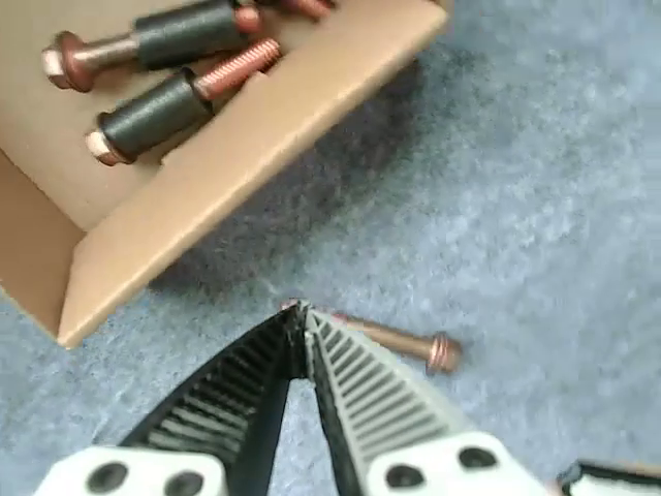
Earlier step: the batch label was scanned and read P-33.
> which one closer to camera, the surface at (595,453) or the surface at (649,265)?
The surface at (649,265)
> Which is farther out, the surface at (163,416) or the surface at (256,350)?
The surface at (256,350)
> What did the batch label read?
The batch label read P-33.
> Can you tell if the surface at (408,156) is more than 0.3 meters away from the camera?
No
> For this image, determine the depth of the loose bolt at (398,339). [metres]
About 0.193 meters
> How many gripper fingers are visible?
There are two gripper fingers.
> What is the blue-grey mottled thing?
It is the surface beneath everything, which looks like carpet or fabric.
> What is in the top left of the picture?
It is an open cardboard box with bolts in it.
